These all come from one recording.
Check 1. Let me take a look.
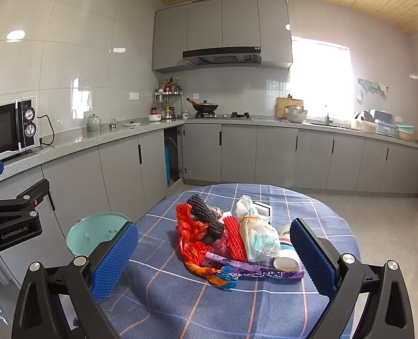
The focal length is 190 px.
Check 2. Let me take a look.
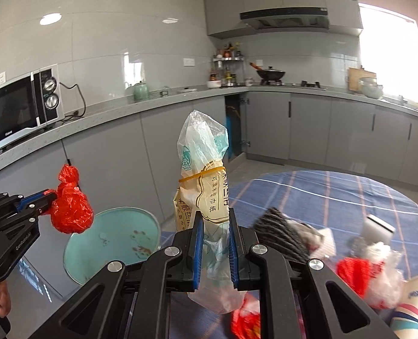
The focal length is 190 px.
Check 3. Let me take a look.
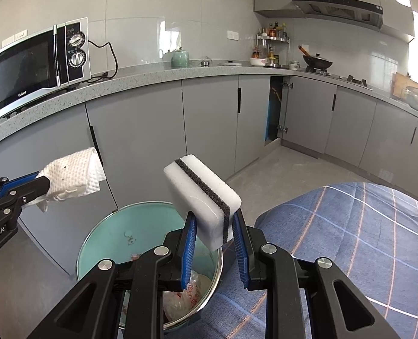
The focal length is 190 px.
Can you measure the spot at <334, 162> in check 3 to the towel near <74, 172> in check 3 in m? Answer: about 1.87 m
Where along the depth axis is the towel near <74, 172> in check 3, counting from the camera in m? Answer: about 0.14 m
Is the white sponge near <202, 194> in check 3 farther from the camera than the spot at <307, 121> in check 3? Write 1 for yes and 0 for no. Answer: 0
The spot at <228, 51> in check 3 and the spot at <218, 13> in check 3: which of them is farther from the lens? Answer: the spot at <228, 51> in check 3
